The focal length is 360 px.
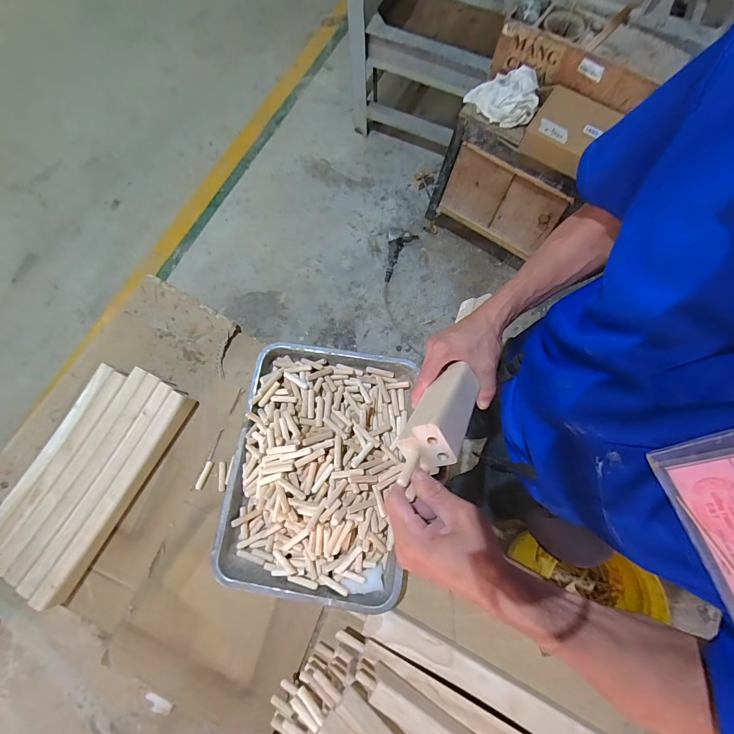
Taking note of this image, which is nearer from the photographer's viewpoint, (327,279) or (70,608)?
(70,608)

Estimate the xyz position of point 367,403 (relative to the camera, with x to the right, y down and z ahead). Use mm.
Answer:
(1, 62, 601)

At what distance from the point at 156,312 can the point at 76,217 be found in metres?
1.375

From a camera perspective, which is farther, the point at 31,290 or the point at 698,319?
the point at 31,290

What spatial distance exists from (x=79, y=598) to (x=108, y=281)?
1398 millimetres

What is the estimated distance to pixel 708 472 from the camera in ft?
0.681

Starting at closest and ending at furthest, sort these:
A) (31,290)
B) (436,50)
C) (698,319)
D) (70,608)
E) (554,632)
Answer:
(698,319) → (554,632) → (70,608) → (436,50) → (31,290)

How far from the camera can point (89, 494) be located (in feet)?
1.897

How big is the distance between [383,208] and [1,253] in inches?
65.67

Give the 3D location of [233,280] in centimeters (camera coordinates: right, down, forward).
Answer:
(-57.5, -37.4, 153.7)

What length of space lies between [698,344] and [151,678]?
0.793 meters

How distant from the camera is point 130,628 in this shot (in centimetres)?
56.2

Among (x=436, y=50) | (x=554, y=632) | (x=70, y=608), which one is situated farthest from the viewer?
(x=436, y=50)

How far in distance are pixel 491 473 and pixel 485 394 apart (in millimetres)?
282

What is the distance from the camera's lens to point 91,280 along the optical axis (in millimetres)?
1537

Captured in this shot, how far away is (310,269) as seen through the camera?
155.8 centimetres

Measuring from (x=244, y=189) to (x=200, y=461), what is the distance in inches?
55.79

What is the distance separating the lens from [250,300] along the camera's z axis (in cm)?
152.2

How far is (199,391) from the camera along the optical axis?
2.166 feet

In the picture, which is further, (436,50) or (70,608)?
(436,50)

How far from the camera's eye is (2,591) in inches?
22.68

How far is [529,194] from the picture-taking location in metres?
1.192

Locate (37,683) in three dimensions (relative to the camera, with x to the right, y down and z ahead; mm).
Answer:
(-506, 487, 547)
